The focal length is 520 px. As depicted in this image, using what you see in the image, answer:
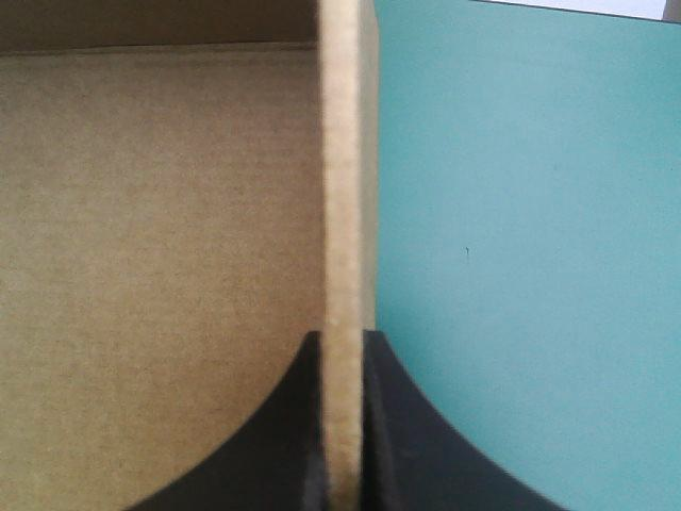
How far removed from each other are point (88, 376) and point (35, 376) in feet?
0.069

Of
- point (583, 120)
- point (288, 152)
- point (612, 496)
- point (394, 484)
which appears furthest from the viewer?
point (583, 120)

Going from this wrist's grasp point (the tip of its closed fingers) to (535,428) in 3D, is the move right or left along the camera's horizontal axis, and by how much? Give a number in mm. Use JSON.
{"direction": "right", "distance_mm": 122}

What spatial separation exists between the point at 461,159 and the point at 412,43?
0.114 m

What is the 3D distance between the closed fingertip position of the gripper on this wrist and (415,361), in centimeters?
24.7

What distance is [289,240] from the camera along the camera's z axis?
0.170 meters

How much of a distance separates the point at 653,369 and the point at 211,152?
31.0 centimetres

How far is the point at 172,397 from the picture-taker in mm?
180

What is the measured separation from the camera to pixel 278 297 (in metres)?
0.173

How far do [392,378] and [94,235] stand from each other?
124 mm

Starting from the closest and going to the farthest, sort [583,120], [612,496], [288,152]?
[288,152] < [612,496] < [583,120]

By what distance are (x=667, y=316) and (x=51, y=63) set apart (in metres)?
0.366

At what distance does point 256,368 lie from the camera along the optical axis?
0.583 feet

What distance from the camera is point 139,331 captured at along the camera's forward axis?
7.00 inches

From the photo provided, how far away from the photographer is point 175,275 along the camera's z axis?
0.573 feet

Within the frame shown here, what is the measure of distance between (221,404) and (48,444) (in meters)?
0.065

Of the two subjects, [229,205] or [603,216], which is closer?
[229,205]

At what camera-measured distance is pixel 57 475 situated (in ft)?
0.619

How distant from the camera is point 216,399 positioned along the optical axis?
0.180 m

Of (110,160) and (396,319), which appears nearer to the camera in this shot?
(110,160)

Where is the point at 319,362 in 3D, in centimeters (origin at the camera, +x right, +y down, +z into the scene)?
(-0.4, 2.5, 10.2)

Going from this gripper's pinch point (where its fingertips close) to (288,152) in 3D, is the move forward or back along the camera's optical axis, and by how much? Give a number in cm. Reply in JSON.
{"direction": "forward", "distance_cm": 4.5}

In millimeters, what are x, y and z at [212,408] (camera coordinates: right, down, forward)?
(-43, 61, 181)

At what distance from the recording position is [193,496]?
60mm

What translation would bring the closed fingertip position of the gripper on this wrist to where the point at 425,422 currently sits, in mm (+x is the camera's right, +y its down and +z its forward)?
(12, -2, -40)

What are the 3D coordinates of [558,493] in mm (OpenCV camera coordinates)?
(132, 158, 319)
